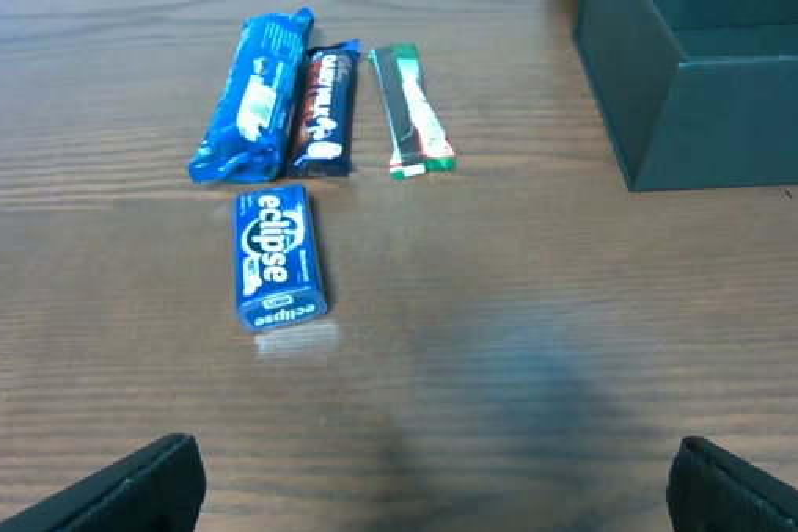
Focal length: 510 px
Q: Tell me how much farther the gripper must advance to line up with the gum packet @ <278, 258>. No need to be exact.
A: The gum packet @ <278, 258> is 15 cm ahead.
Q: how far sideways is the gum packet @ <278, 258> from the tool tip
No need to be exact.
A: Best guess: 7 cm to the left.
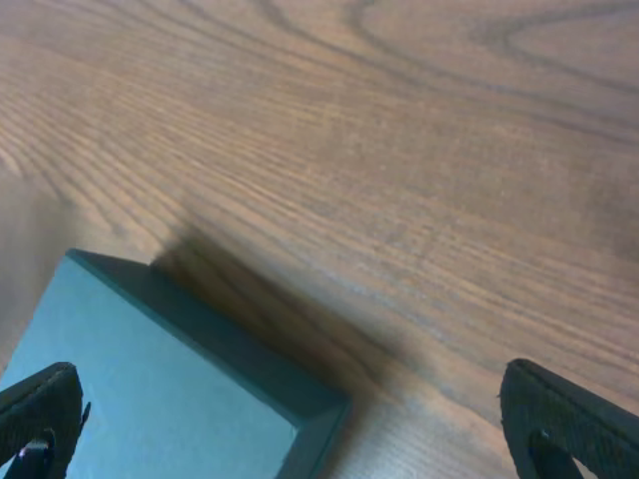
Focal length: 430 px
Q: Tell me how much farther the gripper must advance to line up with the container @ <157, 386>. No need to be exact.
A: The container @ <157, 386> is 11 cm ahead.
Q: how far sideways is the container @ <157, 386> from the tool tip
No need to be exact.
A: Best guess: 7 cm to the left.
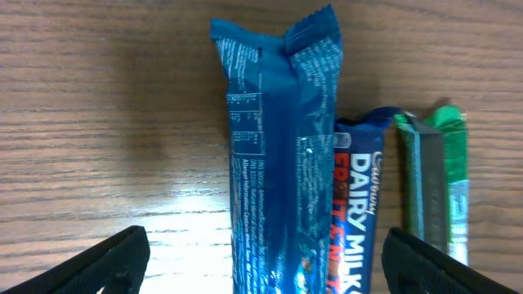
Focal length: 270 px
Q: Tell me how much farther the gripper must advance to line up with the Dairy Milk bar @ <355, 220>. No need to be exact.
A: The Dairy Milk bar @ <355, 220> is 3 cm ahead.
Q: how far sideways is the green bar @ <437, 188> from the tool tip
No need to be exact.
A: Best guess: 9 cm to the right.
